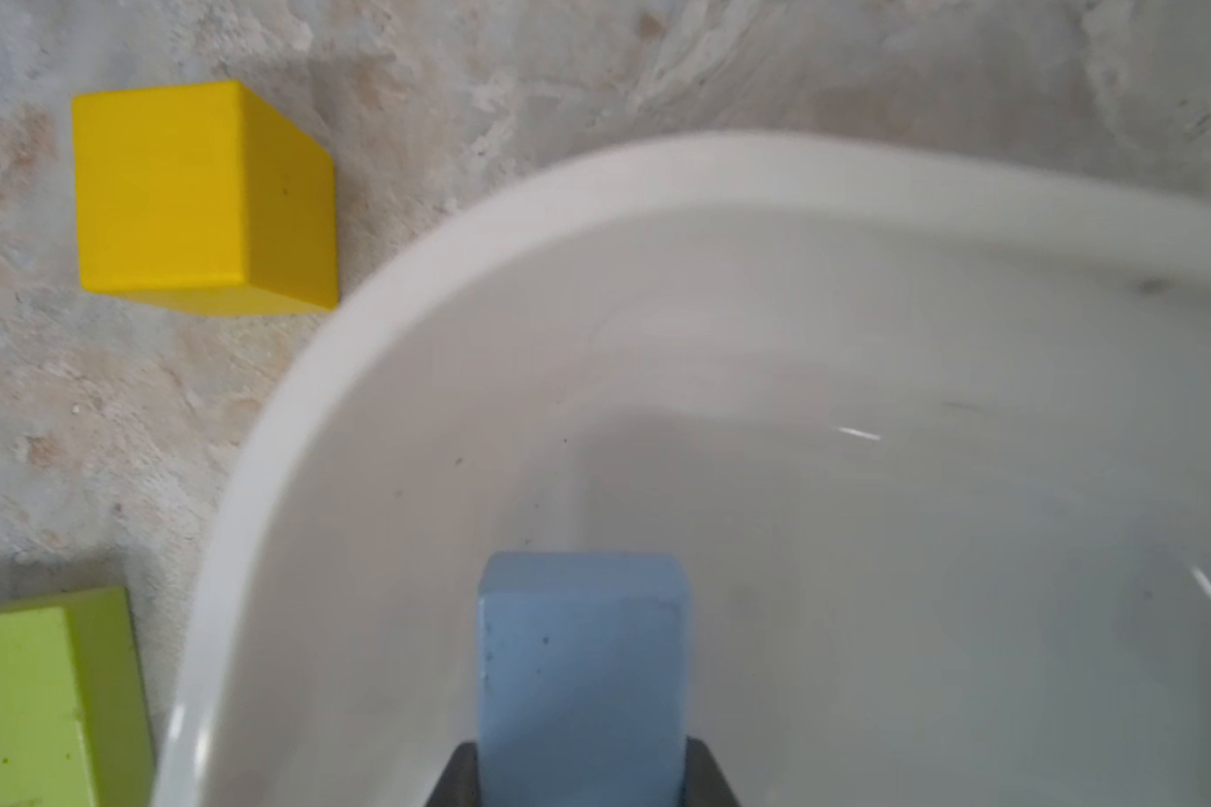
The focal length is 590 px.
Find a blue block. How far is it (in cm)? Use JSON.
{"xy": [581, 619], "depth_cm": 7.6}
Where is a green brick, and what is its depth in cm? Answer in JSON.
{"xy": [45, 677], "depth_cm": 12.0}
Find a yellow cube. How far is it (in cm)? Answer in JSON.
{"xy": [204, 180], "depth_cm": 9.5}
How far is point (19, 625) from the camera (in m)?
0.120
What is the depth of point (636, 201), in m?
0.051
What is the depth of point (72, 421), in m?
0.133
